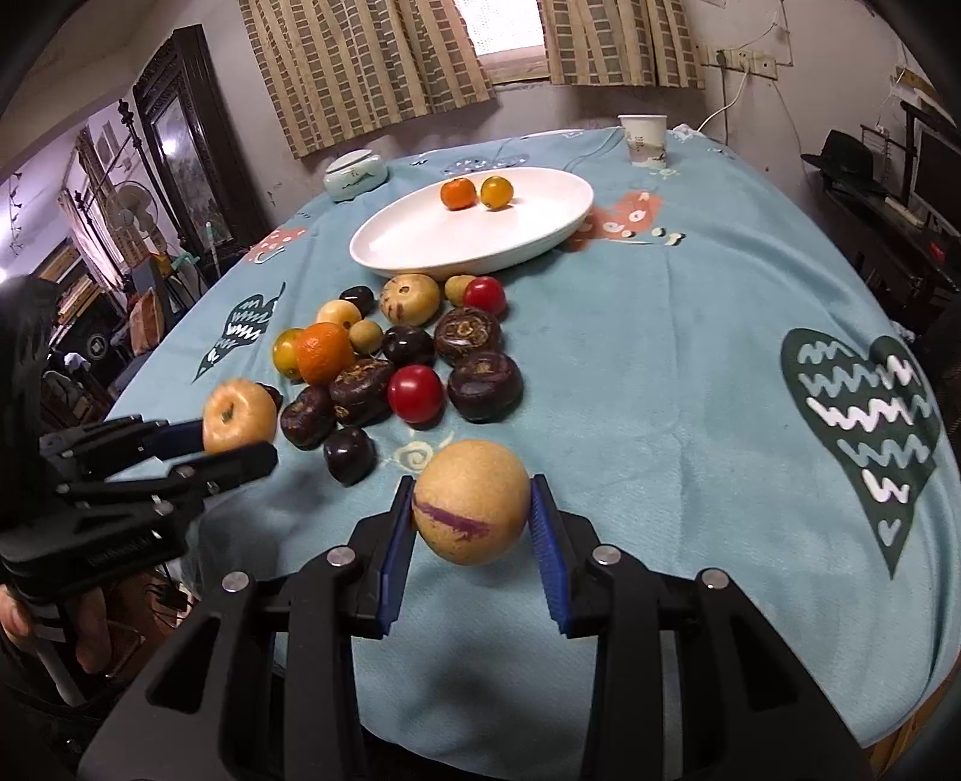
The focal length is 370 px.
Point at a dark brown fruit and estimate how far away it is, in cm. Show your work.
Location: (465, 329)
Opposite edges: (435, 344), (497, 321)
Size in pixels = √((497 - 435)² + (344 - 321)²) = 66 px
True size ≈ 4.1 cm
Depth = focal length · true size / size in pixels = 370 · 4.1 / 66 = 23.0 cm
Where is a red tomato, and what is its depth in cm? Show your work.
Location: (415, 392)
Opposite edges: (415, 364), (415, 423)
Size in pixels = 423 - 364 = 59 px
True size ≈ 3.2 cm
Depth = focal length · true size / size in pixels = 370 · 3.2 / 59 = 20.1 cm
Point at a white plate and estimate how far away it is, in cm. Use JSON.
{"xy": [415, 234], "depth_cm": 39.3}
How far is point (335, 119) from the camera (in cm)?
104.0
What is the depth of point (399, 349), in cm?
22.7
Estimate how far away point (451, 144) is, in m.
1.121
